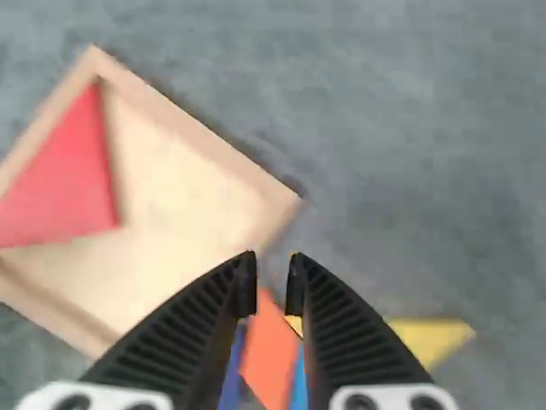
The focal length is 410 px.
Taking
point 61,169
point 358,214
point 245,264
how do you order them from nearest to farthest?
point 245,264 < point 61,169 < point 358,214

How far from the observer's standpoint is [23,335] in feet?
0.679

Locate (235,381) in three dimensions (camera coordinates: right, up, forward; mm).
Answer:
(-19, -90, 210)

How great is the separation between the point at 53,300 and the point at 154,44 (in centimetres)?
13.1

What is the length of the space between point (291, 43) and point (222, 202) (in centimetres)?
8.3

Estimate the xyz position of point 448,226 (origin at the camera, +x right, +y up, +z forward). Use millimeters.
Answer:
(91, -11, 209)

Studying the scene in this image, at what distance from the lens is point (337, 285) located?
0.111 metres

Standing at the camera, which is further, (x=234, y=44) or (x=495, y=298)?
(x=495, y=298)

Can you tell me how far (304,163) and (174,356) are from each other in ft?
0.432

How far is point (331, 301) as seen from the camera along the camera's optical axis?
4.23 inches

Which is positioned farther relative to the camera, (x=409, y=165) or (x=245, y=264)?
(x=409, y=165)

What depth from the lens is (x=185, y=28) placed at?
0.623ft

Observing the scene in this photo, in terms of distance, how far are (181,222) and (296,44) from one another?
4.01 inches

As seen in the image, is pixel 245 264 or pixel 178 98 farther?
pixel 178 98

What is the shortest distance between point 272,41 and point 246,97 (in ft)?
0.093

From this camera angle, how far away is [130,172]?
19.6 cm

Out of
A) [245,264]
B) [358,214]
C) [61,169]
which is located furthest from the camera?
[358,214]

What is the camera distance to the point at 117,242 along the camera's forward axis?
7.90 inches

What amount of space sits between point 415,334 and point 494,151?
0.334ft

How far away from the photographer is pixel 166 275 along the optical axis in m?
0.204

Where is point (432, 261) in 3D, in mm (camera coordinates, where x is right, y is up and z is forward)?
(83, -29, 211)

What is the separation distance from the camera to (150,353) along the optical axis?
0.280 ft

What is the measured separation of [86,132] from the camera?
0.184m
